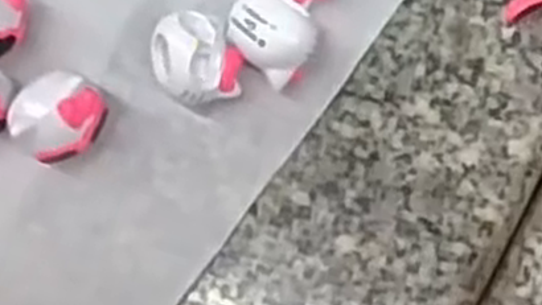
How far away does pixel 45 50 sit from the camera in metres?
0.32

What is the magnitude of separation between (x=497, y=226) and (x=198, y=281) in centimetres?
8.5

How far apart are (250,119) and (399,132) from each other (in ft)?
0.14

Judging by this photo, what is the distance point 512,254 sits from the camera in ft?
0.97

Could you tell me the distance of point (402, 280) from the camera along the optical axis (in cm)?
29.2

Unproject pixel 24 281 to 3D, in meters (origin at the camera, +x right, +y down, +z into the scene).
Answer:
(-0.067, 0.036, 0.302)

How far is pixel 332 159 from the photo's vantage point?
0.994 ft

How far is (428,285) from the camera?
29.1 centimetres

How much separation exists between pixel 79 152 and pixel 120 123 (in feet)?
0.05

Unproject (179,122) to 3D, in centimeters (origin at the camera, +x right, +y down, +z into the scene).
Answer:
(-2.6, -0.9, 31.2)

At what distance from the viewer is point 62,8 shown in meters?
0.32

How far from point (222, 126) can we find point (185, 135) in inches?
0.43

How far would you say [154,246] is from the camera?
0.30 meters

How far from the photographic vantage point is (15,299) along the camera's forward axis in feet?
0.98

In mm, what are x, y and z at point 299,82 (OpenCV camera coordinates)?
(8, -20, 307)

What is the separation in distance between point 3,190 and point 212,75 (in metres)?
0.07

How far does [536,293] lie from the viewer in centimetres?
29.0
